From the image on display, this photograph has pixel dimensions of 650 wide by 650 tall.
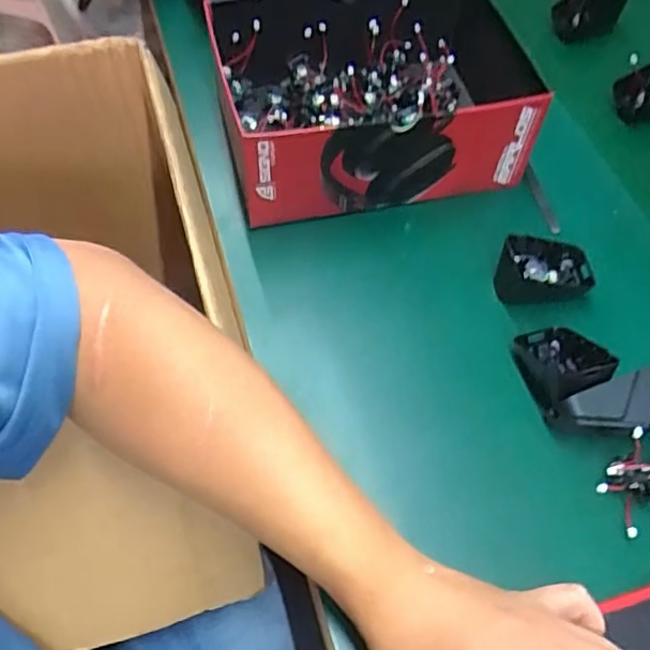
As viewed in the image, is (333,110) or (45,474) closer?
(45,474)

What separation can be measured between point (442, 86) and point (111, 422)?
0.436 meters

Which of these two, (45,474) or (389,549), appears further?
(45,474)

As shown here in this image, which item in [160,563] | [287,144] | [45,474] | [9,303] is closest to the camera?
[9,303]

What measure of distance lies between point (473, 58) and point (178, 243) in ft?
1.155

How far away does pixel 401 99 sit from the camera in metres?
0.607

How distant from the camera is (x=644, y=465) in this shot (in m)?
0.399

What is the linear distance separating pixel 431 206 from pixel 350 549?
1.075 ft

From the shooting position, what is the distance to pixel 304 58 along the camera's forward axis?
0.589 meters

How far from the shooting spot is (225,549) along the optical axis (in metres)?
0.436

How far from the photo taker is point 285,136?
0.466m

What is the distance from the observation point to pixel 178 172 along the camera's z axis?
47.7 centimetres

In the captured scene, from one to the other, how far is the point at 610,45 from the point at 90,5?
0.569 metres

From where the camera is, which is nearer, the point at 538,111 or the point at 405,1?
the point at 538,111

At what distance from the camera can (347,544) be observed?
32.1cm

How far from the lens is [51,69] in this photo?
562 mm

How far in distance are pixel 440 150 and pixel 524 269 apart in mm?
114

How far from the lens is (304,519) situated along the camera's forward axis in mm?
324

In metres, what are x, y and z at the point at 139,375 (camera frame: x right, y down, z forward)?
(-0.093, 0.026, 0.310)

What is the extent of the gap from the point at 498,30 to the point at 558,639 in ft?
1.549

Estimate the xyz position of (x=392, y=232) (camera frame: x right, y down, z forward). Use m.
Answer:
(0.056, -0.075, 0.540)

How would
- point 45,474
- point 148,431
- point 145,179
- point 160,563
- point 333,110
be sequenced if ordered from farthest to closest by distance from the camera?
1. point 145,179
2. point 333,110
3. point 160,563
4. point 45,474
5. point 148,431

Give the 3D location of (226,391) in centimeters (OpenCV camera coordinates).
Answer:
(-5.1, 3.5, 32.3)
